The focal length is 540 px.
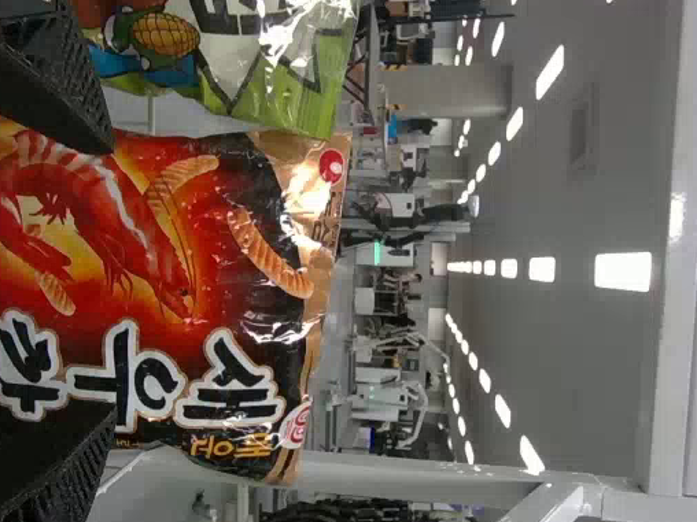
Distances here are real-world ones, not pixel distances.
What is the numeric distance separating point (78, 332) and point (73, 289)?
0.017 m

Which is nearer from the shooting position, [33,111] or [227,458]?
[33,111]

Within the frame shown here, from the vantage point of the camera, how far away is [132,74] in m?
0.233

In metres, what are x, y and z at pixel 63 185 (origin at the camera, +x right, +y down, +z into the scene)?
(-0.112, -0.030, 0.207)

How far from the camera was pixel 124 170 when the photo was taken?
0.211 meters

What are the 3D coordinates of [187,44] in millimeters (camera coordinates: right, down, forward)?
(-64, -87, 214)

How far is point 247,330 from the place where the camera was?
227mm

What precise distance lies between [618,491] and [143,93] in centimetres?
28.2

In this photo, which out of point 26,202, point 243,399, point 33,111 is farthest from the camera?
point 243,399

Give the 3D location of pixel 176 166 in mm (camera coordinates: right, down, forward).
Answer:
(-69, -38, 216)

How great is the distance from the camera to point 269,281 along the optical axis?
0.751 feet

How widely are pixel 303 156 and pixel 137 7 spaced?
0.086 m

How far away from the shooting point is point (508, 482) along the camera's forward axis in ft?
0.832

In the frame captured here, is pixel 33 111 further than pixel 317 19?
No

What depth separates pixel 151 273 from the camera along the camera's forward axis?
0.703ft

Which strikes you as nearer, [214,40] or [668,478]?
[214,40]

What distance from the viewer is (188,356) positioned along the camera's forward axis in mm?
221

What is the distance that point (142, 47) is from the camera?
21.8 centimetres

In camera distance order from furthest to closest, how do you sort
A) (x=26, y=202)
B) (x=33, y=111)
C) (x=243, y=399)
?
(x=243, y=399) → (x=26, y=202) → (x=33, y=111)

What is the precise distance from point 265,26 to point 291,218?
0.262 feet

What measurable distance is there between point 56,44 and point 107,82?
4.56 inches

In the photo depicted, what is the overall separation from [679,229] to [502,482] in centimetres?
14.0

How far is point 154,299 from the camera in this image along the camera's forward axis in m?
0.215
